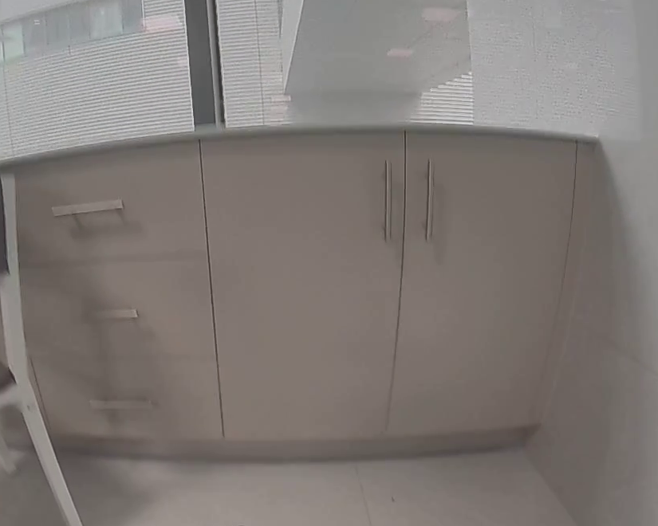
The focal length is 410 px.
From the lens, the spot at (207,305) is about 80 centimetres away.
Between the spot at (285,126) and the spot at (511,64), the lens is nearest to the spot at (285,126).
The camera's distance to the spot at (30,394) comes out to 55 centimetres.
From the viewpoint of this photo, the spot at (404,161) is 78 centimetres away.
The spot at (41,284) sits 73 centimetres from the camera.
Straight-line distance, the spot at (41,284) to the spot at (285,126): 60 centimetres.
